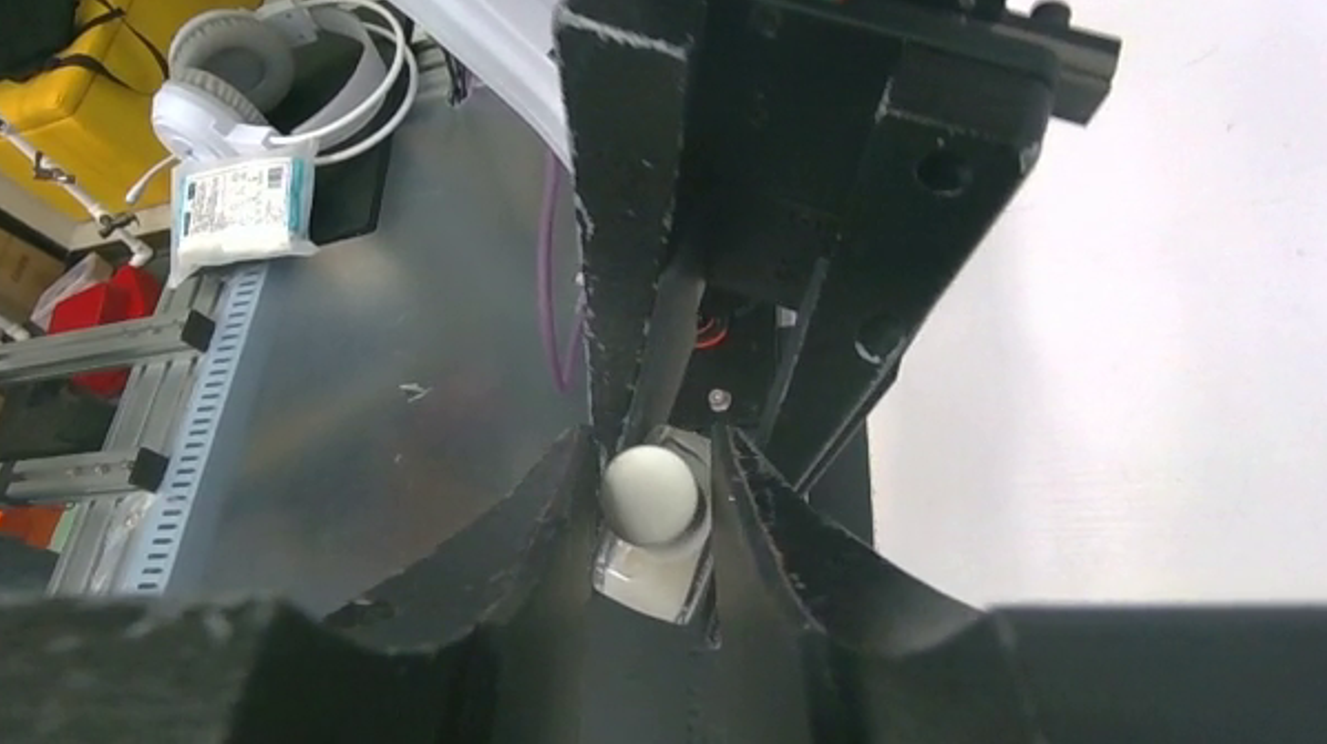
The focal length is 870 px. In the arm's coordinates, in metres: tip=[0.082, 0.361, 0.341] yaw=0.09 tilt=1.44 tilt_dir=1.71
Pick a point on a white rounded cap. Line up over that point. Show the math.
White rounded cap: pixel (650, 501)
Spot straight below the gripper: (652, 449)
Error right in the image ≈ 0.001 m
Error up in the image ≈ -0.010 m
Image right, in the arm's axes = (cos(yaw), sin(yaw)) = (cos(0.09), sin(0.09)) = (0.996, 0.090)
Image up, in the arm's axes = (-sin(yaw), cos(yaw)) = (-0.090, 0.996)
Move = error right × image right + error up × image up = 0.001 × (0.996, 0.090) + (-0.010) × (-0.090, 0.996) = (0.002, -0.010) m
Goal = tip + move = (0.082, 0.361) + (0.002, -0.010) = (0.084, 0.351) m
Distance to move = √(0.002² + (-0.010)²) = 0.010 m
Lined up before moving (within 0.02 m)? 0.010 < 0.02, so yes
